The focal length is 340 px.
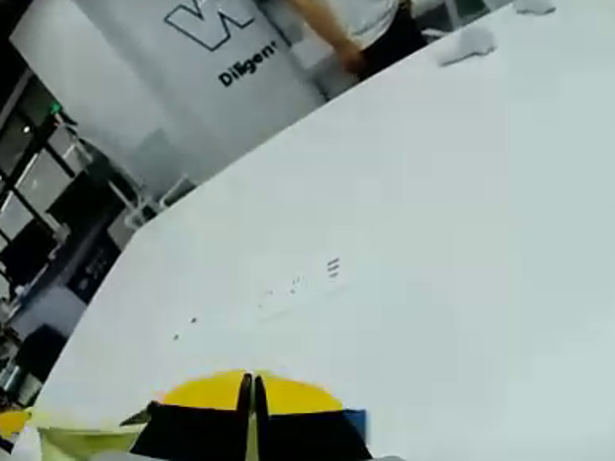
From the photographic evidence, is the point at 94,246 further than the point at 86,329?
Yes

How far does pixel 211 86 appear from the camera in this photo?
2266mm

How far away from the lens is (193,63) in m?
2.154

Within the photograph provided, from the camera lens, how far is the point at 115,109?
2.020m

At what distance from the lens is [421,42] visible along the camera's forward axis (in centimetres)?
118.3

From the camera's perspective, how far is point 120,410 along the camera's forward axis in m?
0.333

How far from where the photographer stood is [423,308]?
244 millimetres

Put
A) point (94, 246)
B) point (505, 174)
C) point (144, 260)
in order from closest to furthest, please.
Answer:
point (505, 174) → point (144, 260) → point (94, 246)

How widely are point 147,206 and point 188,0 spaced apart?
1.581 meters

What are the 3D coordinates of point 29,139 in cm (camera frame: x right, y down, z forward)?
(-308.0, -102.9, 272.7)

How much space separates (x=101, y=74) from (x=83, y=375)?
2.243 metres

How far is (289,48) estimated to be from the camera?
84.98 inches

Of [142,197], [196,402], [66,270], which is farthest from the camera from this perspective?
[142,197]

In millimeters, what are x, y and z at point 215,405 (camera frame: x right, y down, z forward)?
(-22, 46, 77)

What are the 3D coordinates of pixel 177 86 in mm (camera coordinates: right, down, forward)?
(-944, -1086, 2227)

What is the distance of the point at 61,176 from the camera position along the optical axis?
117.73 inches

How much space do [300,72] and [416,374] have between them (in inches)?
94.25

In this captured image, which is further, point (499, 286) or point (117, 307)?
point (117, 307)

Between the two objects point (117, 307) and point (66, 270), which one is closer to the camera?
point (117, 307)

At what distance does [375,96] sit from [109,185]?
2308mm

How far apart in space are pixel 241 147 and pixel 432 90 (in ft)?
7.134

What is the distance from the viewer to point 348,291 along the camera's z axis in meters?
0.305

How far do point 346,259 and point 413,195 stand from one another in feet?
0.331
